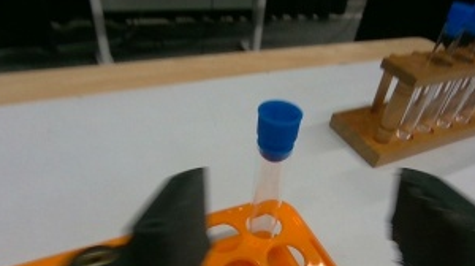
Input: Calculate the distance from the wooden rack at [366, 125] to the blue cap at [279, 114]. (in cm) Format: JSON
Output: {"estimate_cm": 21.4}
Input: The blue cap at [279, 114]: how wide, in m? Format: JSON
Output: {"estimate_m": 0.014}
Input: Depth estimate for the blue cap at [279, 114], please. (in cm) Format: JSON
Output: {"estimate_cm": 12.7}
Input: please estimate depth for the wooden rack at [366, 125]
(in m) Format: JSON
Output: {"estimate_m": 0.321}
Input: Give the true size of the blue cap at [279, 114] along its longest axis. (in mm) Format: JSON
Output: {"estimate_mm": 22}
